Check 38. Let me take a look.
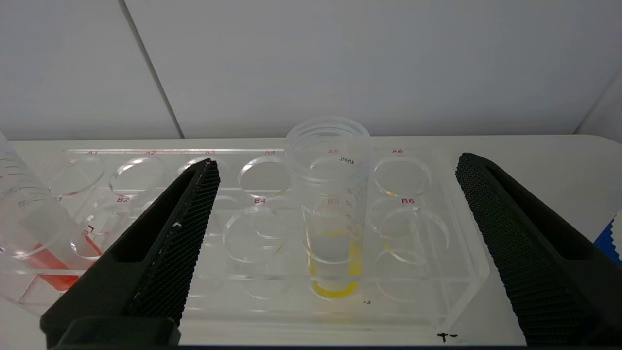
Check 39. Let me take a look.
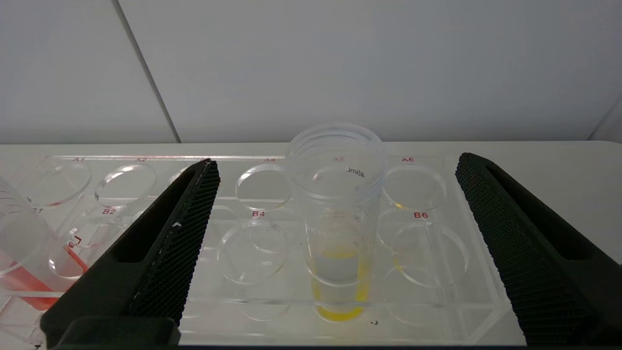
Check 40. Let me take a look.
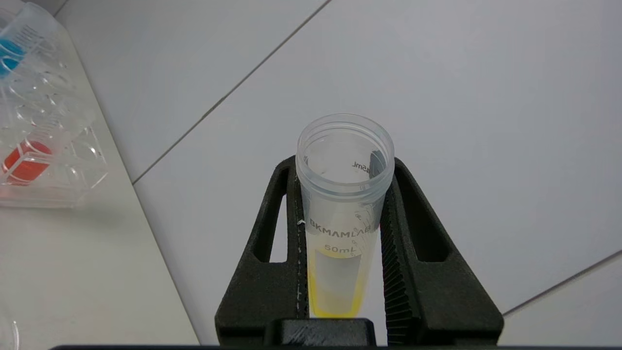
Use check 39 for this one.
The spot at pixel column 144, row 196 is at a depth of twenty-five centimetres.
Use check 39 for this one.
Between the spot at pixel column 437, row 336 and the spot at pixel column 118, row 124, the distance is thirty-two centimetres.
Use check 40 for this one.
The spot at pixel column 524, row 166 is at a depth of thirty centimetres.
